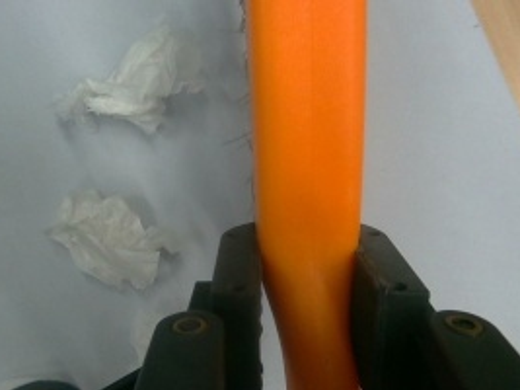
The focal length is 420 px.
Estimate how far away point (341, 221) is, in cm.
9.0
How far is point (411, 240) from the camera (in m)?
0.170
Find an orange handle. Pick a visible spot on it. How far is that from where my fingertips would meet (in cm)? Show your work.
Where the fingertips would meet: pixel (295, 266), depth ≈ 11.2 cm
Orange handle: pixel (306, 34), depth ≈ 8.0 cm
Ahead = object depth − fingertip depth = 8.0 − 11.2 = -3.2 cm
Right of the fingertips ≈ 0.0 cm
Down from the fingertips ≈ -4.6 cm
Distance = √(ahead² + right² + down²) = √((-3.2)² + 0.0² + (-4.6)²) = 5.6 cm
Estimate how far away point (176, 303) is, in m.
0.154
